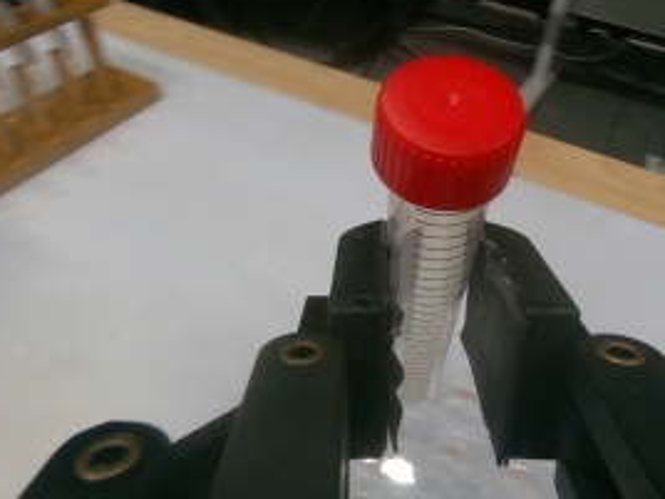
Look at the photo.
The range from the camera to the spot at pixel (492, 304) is 8.3 centimetres.
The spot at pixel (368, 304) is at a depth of 7.7 centimetres.
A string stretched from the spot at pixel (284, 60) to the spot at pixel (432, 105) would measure 55.4 centimetres.
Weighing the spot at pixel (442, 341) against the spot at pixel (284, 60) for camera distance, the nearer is the spot at pixel (442, 341).
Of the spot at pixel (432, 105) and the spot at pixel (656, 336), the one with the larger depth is the spot at pixel (656, 336).
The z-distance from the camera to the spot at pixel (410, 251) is 8.4 centimetres.
